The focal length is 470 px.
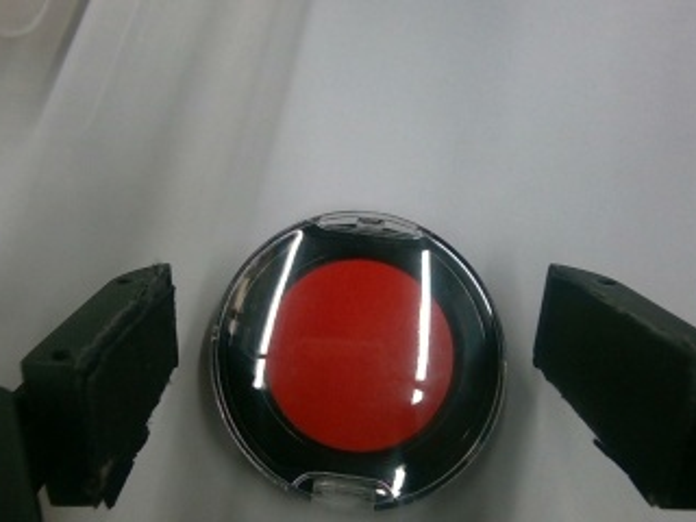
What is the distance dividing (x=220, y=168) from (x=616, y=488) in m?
0.12

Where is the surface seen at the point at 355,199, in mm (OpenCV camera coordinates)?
(2, -16, 121)

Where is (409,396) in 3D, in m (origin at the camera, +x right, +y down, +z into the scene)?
(0.013, 0.029, 0.100)

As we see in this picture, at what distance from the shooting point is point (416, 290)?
106 millimetres

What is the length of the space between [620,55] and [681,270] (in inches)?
2.44

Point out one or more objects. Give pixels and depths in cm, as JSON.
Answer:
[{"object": "round compact", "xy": [355, 359], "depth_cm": 10.2}]

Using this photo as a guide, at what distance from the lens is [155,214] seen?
11.7 centimetres

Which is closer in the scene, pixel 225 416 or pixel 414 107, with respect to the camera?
pixel 225 416

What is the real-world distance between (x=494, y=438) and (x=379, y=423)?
0.03 metres

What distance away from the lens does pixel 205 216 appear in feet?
0.39

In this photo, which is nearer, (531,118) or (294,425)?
(294,425)

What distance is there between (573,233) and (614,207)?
13 mm

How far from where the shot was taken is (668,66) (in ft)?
0.45

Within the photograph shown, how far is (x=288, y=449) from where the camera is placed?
0.318 ft

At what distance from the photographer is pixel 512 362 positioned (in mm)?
113

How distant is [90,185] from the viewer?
118 millimetres

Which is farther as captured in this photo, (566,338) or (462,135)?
(462,135)

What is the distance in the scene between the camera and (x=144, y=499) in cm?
10.0
